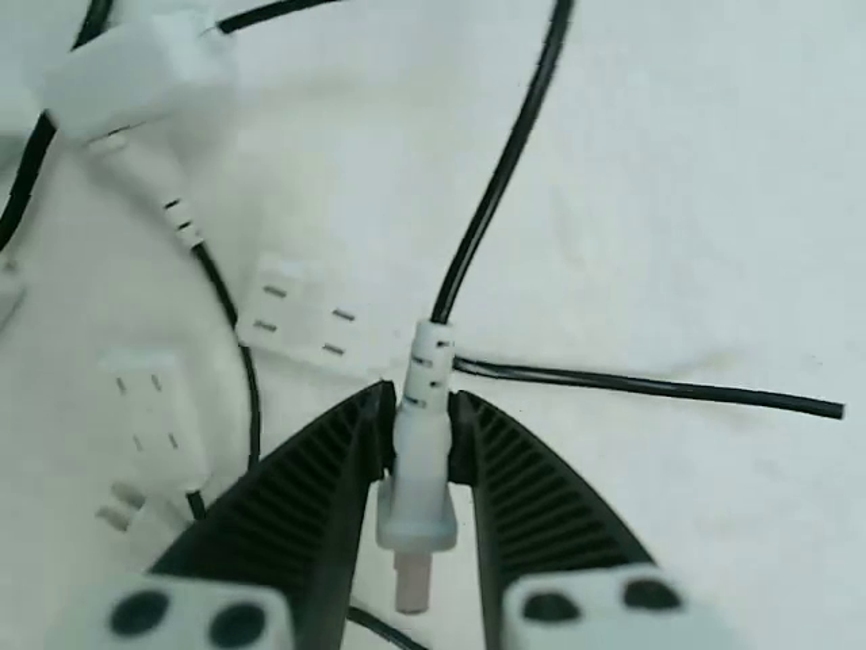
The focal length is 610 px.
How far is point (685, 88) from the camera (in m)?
0.181
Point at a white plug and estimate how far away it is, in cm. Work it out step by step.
Position in the image: (149, 382)
Edge pixels: (137, 351), (183, 492)
Span in the image = sqrt((183 - 137)^2 + (492 - 351)^2) = 148 px
True span ≈ 5.9 cm
Distance = focal length * true span / span in the image = 610 * 5.9 / 148 = 24.3 cm
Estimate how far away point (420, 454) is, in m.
0.123
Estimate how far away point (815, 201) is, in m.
0.188
